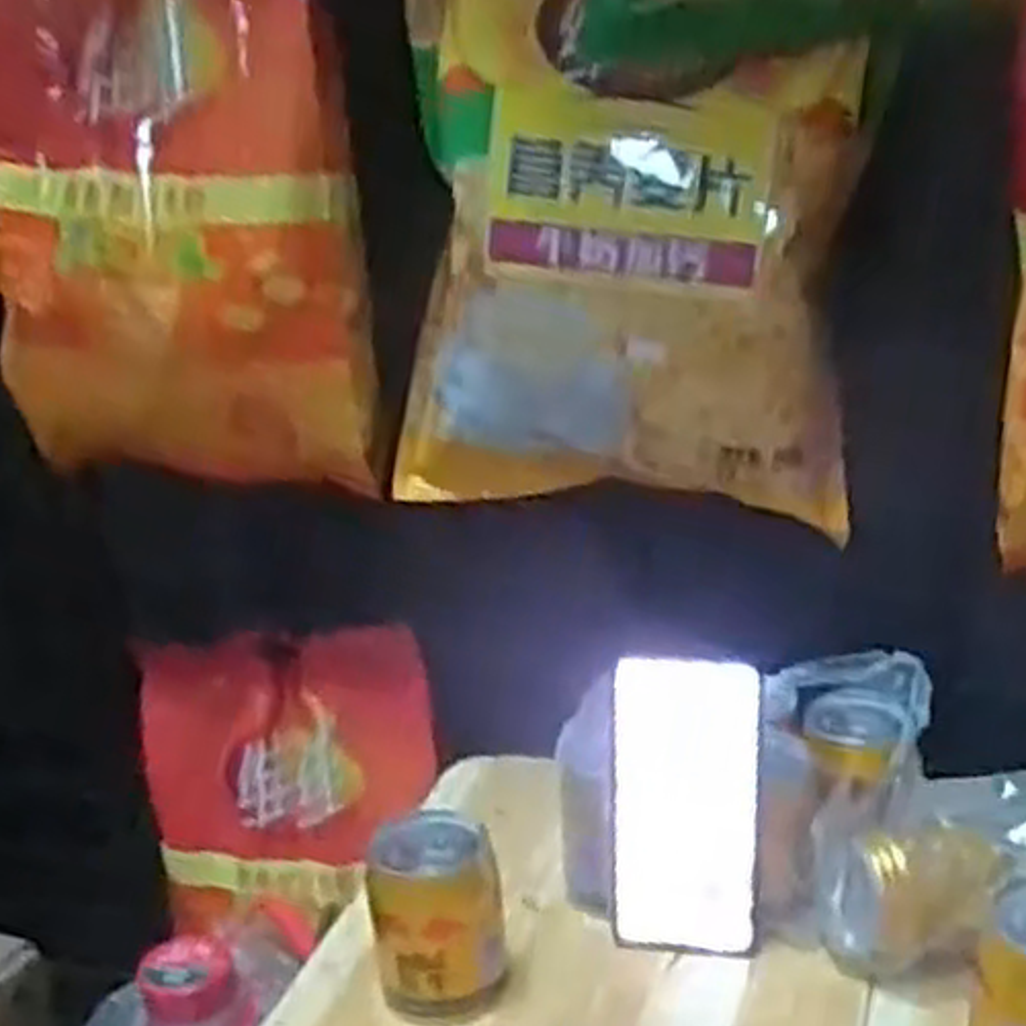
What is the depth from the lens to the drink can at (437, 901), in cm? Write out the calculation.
Edge pixels: (420, 806), (454, 1019)
Real size across the view ≈ 10.7 cm
Size in the image = sqrt((454 - 420)^2 + (1019 - 806)^2) = 216 px
Focal length ≈ 1440 px
Distance from the camera = focal length * real size / size in the image = 1440 * 10.7 / 216 = 71.3 cm
